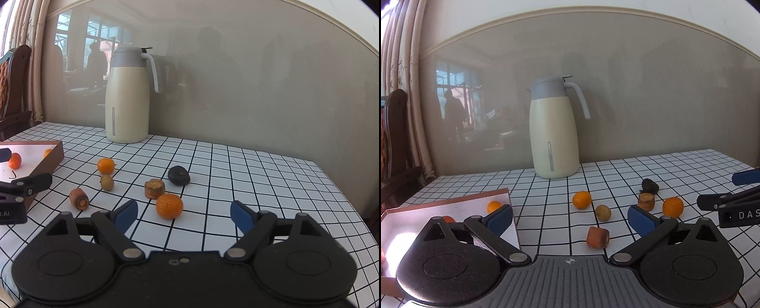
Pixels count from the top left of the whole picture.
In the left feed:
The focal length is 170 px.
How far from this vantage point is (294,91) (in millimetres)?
465

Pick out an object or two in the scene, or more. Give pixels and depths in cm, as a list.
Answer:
- mandarin (169, 206): 23.9 cm
- checked bench (261, 189): 34.7 cm

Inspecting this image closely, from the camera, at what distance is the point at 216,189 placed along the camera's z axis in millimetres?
338

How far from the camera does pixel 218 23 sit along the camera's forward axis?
1.380ft

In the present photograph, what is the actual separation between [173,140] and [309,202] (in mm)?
423

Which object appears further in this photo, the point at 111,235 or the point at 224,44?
the point at 224,44

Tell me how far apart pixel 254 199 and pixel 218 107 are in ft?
1.073

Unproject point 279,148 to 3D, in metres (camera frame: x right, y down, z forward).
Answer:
(0.324, -0.044, 0.550)

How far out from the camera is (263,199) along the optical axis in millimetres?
318

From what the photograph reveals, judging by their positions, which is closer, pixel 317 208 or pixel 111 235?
pixel 111 235

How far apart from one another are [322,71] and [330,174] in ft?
1.335

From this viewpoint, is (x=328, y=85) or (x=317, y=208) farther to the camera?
(x=328, y=85)

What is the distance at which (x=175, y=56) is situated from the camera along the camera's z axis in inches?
19.21

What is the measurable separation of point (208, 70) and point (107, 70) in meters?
0.362

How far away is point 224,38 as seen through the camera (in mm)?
440

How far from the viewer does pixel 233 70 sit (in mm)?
478

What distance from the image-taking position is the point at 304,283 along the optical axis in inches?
1.39

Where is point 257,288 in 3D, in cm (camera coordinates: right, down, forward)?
(2.1, 3.8, 3.9)
